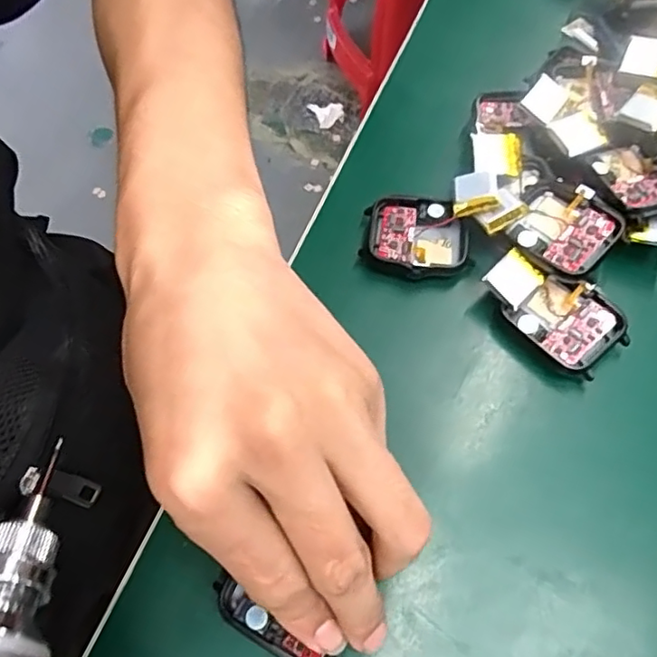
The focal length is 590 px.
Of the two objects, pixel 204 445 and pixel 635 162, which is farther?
pixel 635 162

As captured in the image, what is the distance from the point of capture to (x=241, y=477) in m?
0.144

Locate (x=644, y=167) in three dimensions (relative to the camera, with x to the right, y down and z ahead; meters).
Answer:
(0.135, -0.069, 0.252)

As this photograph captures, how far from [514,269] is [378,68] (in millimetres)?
957

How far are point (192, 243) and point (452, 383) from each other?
0.116 meters

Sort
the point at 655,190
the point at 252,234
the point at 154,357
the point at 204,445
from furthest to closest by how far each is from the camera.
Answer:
the point at 655,190 → the point at 252,234 → the point at 154,357 → the point at 204,445

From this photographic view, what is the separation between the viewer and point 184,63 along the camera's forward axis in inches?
9.14

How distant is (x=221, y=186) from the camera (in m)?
0.201

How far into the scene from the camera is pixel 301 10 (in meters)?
1.349

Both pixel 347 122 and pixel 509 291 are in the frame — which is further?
pixel 347 122

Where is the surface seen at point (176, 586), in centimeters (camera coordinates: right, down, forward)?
(-5.4, 9.2, 20.9)

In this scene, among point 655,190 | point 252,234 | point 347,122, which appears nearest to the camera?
point 252,234

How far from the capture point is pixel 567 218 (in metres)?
0.245

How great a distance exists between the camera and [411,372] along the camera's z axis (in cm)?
24.1

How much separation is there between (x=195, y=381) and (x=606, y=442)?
16.1cm

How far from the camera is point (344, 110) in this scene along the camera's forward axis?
118.9cm

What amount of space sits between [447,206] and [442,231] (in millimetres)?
11

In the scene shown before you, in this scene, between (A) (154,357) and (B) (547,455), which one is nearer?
(A) (154,357)

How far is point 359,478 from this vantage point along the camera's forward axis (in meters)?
0.158

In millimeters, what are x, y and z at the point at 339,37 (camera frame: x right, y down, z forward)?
(21, -550, 1112)

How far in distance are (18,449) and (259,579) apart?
0.175 m

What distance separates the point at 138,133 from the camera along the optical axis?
0.216 metres

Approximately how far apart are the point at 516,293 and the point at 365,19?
1.270 meters
